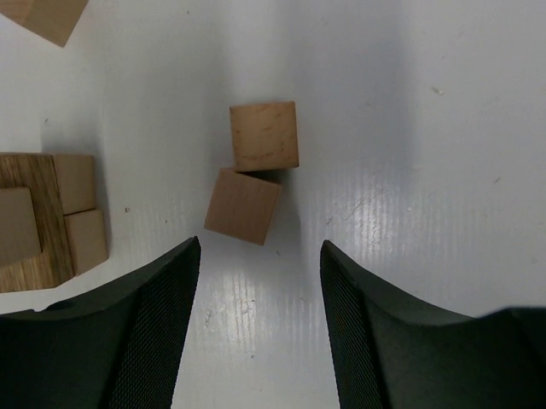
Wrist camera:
### how far ahead of the gripper tips is the dash-marked wood block located at (x=52, y=19) along its axis
[a] 5 cm [b] 9 cm
b

### Tell me the sideways distance I'd have to cover to line up with the plain tan wood block located at (x=20, y=242).
[a] 9 cm right [b] 9 cm left
b

### What side-to-side motion aligns the claw with the dash-marked wood block located at (x=52, y=19)?
[a] 10 cm right [b] 10 cm left
b

